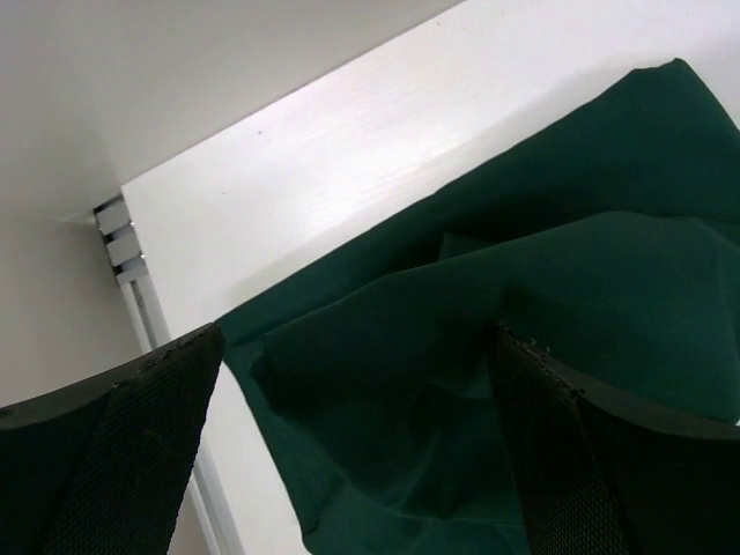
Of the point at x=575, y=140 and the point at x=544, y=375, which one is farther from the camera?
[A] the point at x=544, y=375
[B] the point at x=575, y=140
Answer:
B
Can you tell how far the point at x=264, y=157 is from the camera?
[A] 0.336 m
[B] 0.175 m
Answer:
A
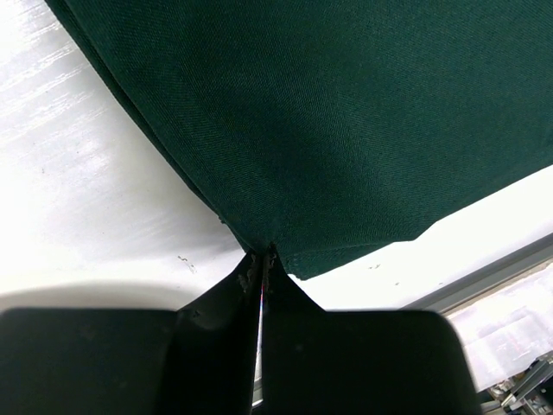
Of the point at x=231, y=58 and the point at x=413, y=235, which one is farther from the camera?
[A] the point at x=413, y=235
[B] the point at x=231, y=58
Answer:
A
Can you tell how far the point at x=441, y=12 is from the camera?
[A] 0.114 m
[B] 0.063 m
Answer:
A
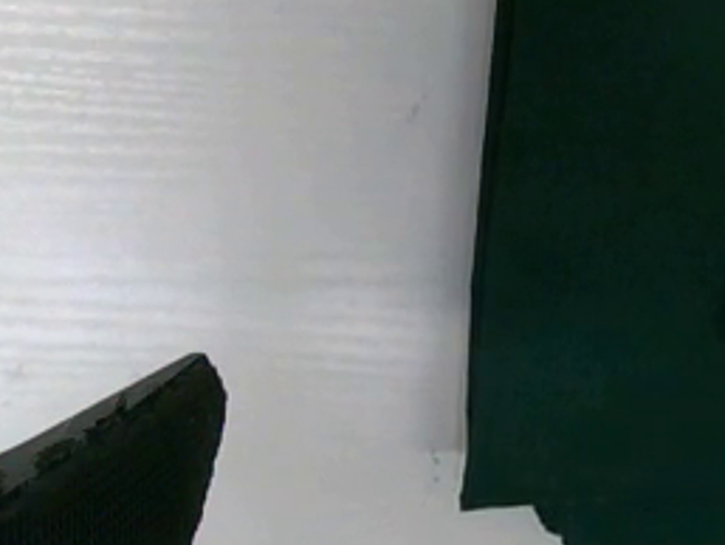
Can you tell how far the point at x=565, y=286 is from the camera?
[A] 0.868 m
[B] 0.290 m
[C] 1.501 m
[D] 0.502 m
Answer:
B
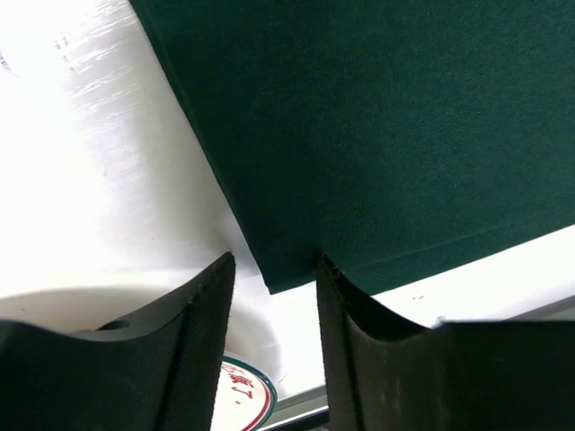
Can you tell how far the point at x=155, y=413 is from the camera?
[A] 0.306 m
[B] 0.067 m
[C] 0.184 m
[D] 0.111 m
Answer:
B
